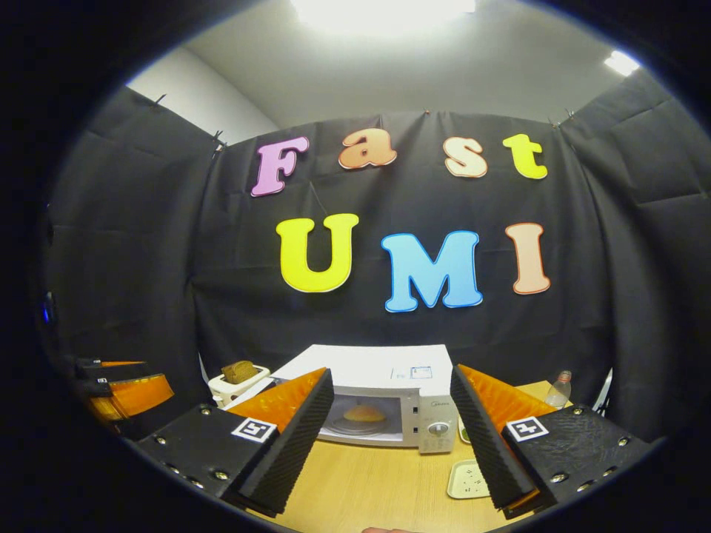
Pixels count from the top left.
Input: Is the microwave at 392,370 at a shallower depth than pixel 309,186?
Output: yep
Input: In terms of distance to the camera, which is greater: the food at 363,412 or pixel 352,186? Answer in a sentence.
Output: My answer is pixel 352,186.
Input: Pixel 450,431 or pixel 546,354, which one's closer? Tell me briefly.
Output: Going with pixel 450,431.
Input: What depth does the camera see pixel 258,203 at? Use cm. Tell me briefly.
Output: Depth: 91 centimetres.
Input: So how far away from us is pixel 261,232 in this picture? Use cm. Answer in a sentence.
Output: I'd say 89 centimetres.
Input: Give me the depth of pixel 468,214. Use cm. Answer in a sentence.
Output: The depth is 78 centimetres.
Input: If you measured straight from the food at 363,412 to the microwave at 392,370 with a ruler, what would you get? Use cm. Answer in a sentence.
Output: My estimate is 19 centimetres.
